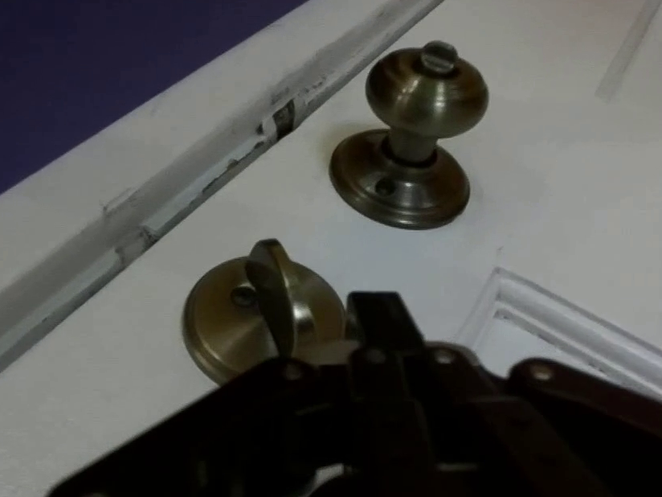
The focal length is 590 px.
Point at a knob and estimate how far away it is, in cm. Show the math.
Position in the image: (398, 175)
Endpoints: (390, 225), (427, 44)
Apparent span = √((427 − 390)² + (225 − 44)²) = 185 px
Physical span ≈ 7.8 cm
Distance = focal length × physical span / apparent span = 590 × 7.8 / 185 = 24.9 cm
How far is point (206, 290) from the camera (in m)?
0.225
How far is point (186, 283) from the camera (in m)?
0.235
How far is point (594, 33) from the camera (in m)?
0.420
